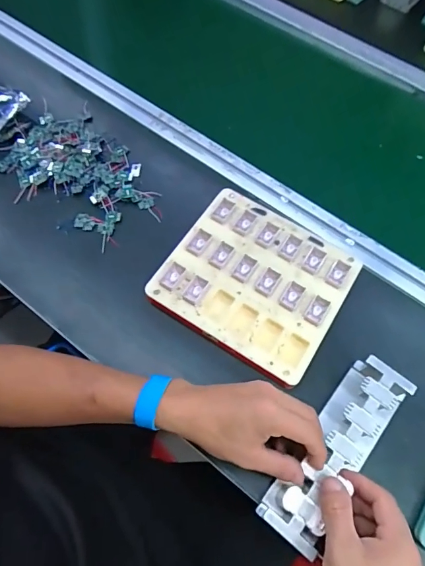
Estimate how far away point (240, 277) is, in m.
0.465
